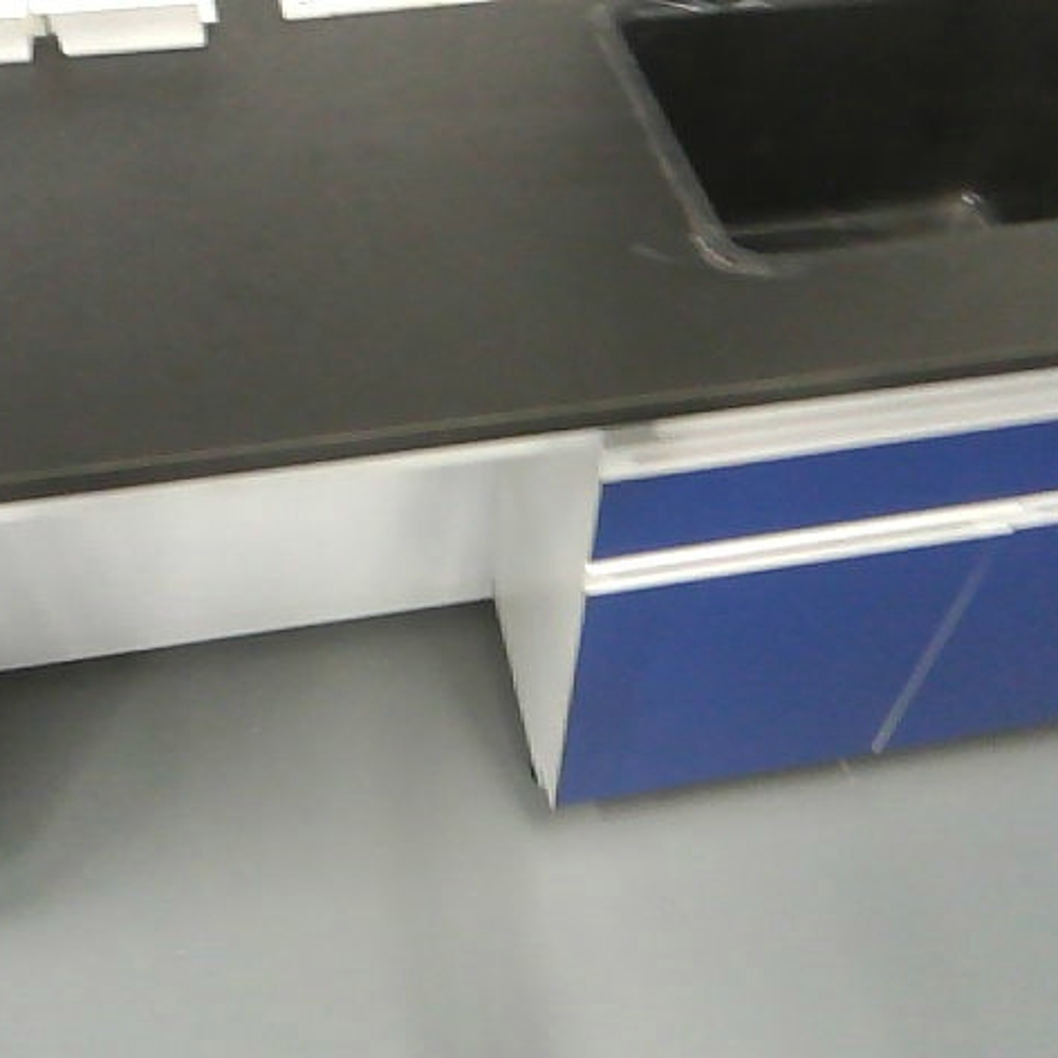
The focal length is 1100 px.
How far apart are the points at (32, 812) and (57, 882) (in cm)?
10.9
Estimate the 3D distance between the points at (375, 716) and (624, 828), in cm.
35.3
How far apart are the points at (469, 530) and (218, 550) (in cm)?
31.3
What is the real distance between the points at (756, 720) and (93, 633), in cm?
83.9
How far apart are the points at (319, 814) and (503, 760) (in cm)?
24.2
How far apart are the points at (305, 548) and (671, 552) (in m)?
0.596
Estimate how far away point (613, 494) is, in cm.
84.6
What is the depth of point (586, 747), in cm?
115.3
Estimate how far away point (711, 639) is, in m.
1.025
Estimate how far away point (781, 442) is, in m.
0.838
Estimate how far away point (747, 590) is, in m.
0.973
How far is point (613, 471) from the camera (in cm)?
82.8
